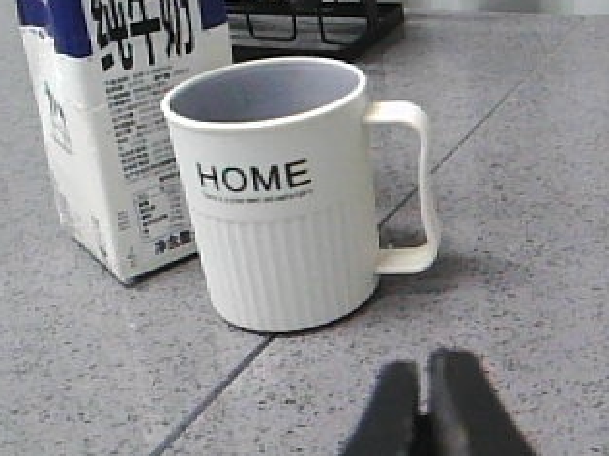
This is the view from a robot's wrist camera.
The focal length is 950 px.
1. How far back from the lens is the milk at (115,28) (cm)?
40.7 cm.
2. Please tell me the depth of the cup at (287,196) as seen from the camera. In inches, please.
14.6 in.
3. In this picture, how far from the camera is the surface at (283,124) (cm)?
35.7 cm.
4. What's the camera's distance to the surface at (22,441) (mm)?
370 mm.
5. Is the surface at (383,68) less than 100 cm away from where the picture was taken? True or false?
True.
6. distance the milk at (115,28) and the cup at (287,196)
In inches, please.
4.2 in.
